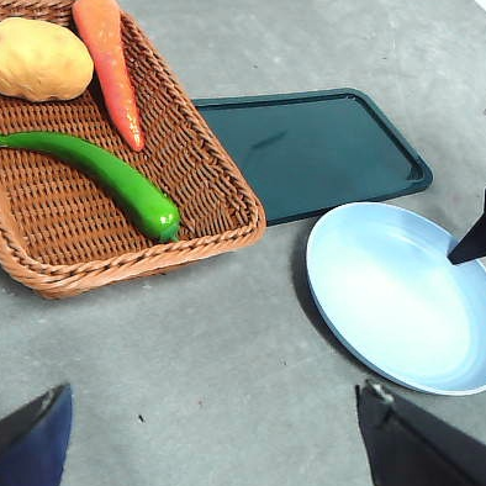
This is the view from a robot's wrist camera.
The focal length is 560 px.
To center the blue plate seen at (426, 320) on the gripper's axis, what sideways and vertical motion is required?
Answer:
186 mm right; 131 mm down
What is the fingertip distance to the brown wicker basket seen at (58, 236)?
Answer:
around 308 mm
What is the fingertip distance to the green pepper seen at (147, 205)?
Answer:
around 299 mm
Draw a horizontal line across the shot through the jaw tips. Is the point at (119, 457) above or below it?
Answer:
below
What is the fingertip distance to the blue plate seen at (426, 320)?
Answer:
around 413 mm
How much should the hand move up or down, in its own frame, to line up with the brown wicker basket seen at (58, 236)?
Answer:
37 mm down
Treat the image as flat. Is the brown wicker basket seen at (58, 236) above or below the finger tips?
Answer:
above
